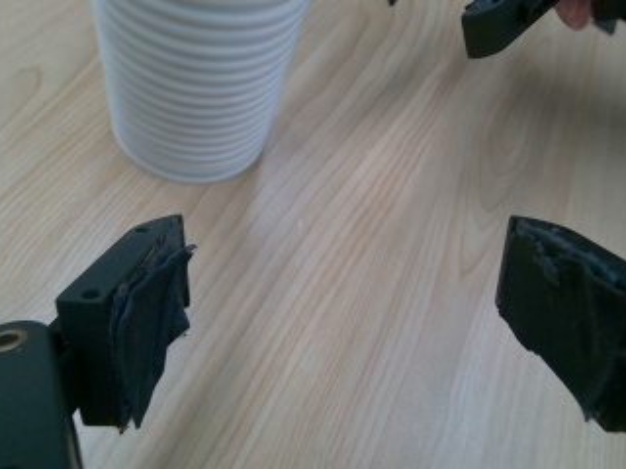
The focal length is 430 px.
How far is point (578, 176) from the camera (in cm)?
26.4
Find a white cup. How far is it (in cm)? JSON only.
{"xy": [196, 53], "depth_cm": 12.9}
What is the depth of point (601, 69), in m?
0.340
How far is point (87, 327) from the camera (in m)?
0.065
